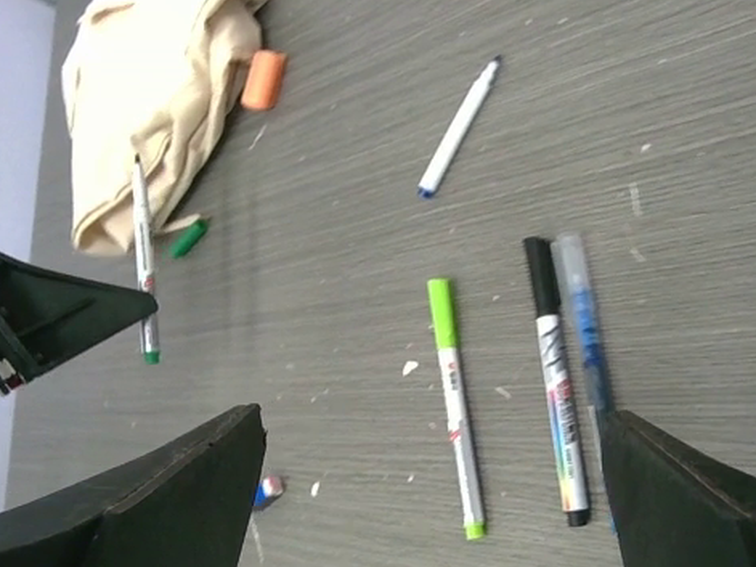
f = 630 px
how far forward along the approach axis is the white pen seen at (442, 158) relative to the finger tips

9.1 inches ahead.

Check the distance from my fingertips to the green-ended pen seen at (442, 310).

Roughly 7.8 inches.

